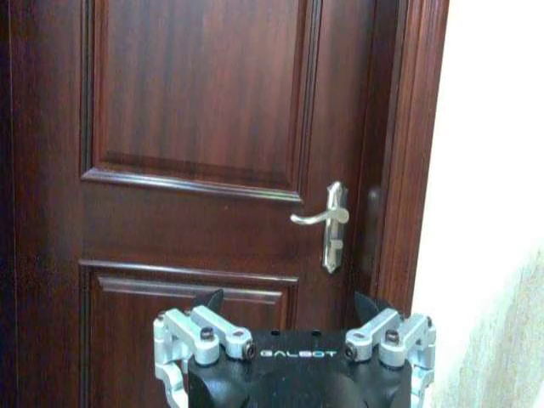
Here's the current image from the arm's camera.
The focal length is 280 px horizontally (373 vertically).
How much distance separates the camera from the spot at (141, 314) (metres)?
0.570
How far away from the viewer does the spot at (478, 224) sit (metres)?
0.512
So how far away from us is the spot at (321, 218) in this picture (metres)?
0.536
